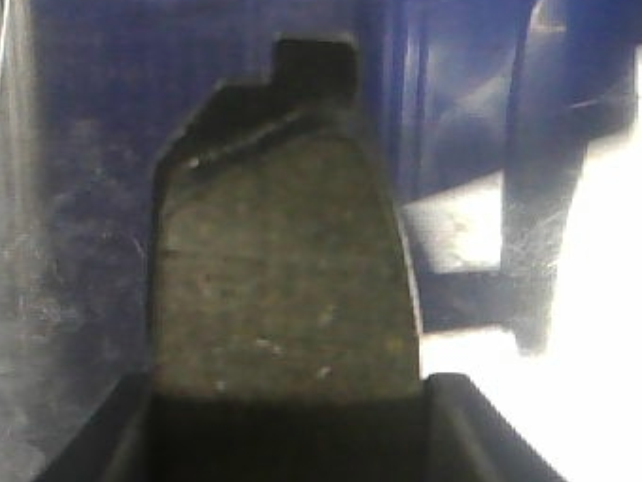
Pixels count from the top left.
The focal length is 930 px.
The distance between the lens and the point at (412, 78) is 47.9 cm.
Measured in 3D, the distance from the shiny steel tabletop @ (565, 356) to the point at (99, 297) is 18.4 cm.
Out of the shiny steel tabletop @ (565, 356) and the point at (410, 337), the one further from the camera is the shiny steel tabletop @ (565, 356).
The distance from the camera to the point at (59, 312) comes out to 34.9 cm.
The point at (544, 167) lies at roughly 45.0 cm from the camera.
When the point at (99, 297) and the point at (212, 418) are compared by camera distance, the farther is the point at (99, 297).
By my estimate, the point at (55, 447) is 31.3 cm from the camera.
